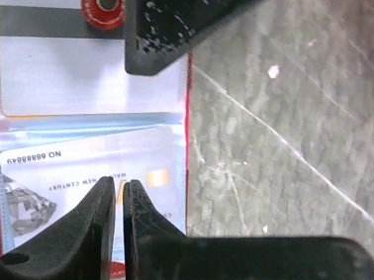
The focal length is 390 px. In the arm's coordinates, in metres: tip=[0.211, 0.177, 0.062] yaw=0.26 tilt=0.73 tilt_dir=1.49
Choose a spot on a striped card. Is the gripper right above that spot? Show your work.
Striped card: at (68, 67)
Going straight down, the gripper lands at: (101, 155)
Error right in the picture ~ -0.015 m
Error up in the picture ~ 0.042 m
Picture right, in the arm's axes = (cos(yaw), sin(yaw)) = (cos(0.26), sin(0.26)) = (0.966, 0.257)
Picture up, in the arm's axes = (-sin(yaw), cos(yaw)) = (-0.257, 0.966)
Move = error right * picture right + error up * picture up = -0.015 * (0.966, 0.257) + 0.042 * (-0.257, 0.966) = (-0.025, 0.037) m
Goal = tip + move = (0.211, 0.177) + (-0.025, 0.037) = (0.186, 0.214) m
Distance to move = sqrt((-0.025)**2 + 0.037**2) = 0.045 m
Lined up (within 0.02 m)? 0.045 >= 0.02, so no
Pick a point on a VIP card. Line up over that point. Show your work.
VIP card: at (57, 170)
Going straight down, the gripper lands at: (101, 155)
Error right in the picture ~ -0.021 m
Error up in the picture ~ -0.006 m
Picture right, in the arm's axes = (cos(yaw), sin(yaw)) = (cos(0.26), sin(0.26)) = (0.966, 0.257)
Picture up, in the arm's axes = (-sin(yaw), cos(yaw)) = (-0.257, 0.966)
Move = error right * picture right + error up * picture up = -0.021 * (0.966, 0.257) + (-0.006) * (-0.257, 0.966) = (-0.019, -0.011) m
Goal = tip + move = (0.211, 0.177) + (-0.019, -0.011) = (0.192, 0.166) m
Distance to move = sqrt((-0.019)**2 + (-0.011)**2) = 0.022 m
Lined up to begin with (within 0.02 m)? 0.022 >= 0.02, so no
